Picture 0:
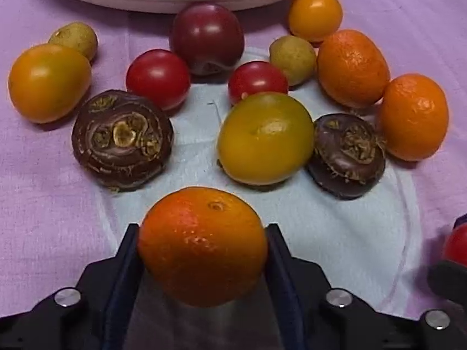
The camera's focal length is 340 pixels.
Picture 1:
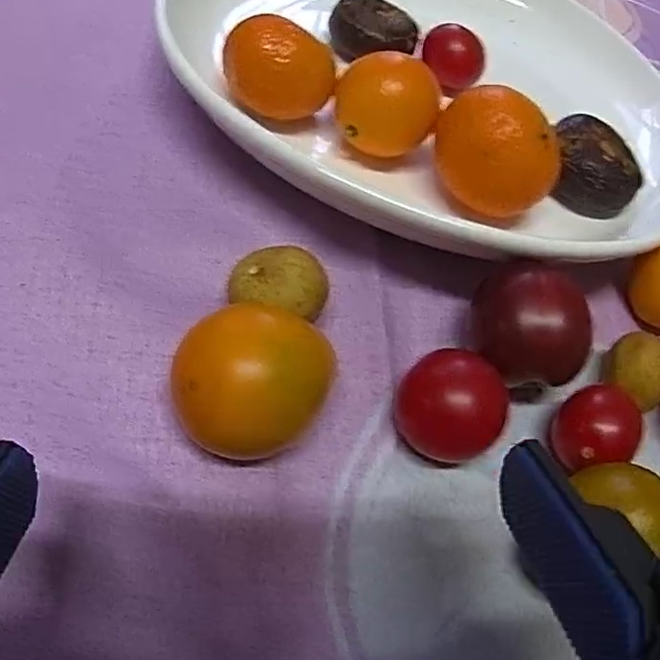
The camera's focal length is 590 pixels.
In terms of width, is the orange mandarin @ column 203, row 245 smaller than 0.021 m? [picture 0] No.
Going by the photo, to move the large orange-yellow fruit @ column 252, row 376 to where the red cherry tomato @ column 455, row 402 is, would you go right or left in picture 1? right
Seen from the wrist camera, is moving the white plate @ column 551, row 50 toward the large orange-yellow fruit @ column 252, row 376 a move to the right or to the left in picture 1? left
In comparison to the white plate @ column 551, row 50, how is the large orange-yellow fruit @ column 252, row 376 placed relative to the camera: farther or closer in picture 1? closer
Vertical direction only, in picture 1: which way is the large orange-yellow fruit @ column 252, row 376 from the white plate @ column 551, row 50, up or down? down
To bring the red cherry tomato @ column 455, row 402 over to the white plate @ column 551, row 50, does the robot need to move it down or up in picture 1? up
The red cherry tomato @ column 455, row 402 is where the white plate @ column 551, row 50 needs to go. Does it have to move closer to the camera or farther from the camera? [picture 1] closer
